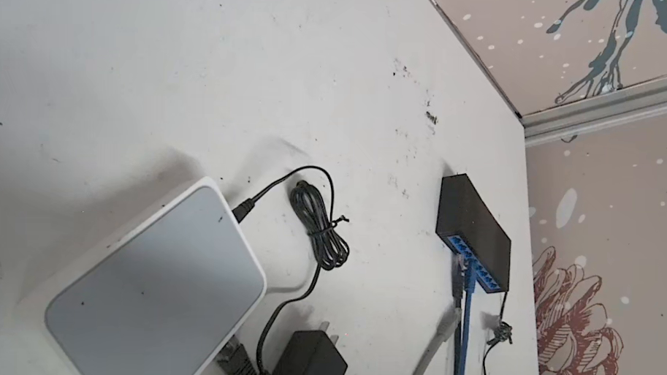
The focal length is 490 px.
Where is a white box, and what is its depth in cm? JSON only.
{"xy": [154, 306], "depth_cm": 21.7}
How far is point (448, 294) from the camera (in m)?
0.512
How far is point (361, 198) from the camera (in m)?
0.403
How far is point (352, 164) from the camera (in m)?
0.400
